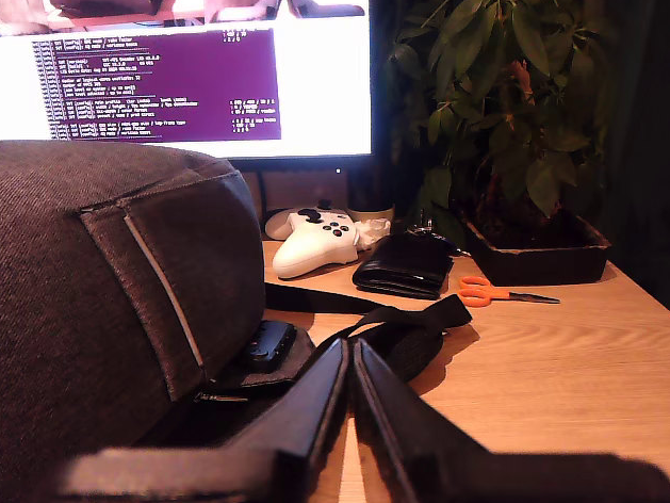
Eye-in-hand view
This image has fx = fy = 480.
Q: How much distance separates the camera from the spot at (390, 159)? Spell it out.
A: Twenty-three inches.
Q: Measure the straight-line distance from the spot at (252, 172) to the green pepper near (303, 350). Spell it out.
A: Not found.
